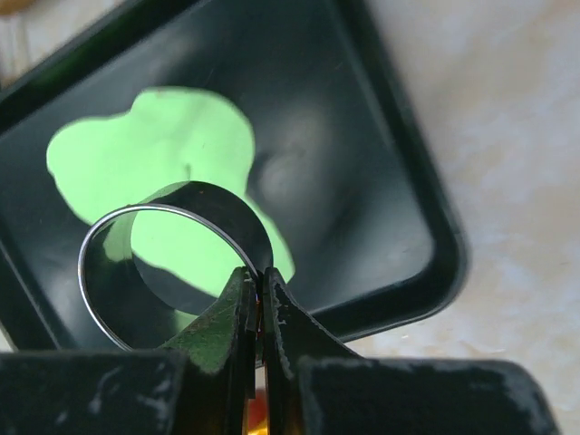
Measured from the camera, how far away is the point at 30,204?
0.30 m

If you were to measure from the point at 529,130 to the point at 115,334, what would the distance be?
0.758 feet

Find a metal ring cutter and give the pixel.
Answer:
(158, 272)

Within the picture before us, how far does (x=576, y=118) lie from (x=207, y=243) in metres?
0.23

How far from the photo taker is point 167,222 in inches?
10.79

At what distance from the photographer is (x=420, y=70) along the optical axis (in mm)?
224

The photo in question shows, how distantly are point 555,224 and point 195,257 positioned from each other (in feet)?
0.74

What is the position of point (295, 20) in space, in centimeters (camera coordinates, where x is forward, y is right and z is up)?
(23.0, 0.3, 11.6)

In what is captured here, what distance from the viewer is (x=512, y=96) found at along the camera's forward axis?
0.22 metres

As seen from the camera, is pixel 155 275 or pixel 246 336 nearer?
pixel 246 336

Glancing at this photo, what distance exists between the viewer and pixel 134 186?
27.1cm

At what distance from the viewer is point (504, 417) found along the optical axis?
0.03m

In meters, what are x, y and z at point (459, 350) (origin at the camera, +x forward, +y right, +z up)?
(0.256, 0.109, -0.086)

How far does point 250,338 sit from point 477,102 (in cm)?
20.1

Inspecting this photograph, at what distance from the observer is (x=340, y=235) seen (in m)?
0.25

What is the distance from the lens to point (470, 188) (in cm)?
23.3

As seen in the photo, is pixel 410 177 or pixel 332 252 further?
pixel 332 252

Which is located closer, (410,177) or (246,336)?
(246,336)
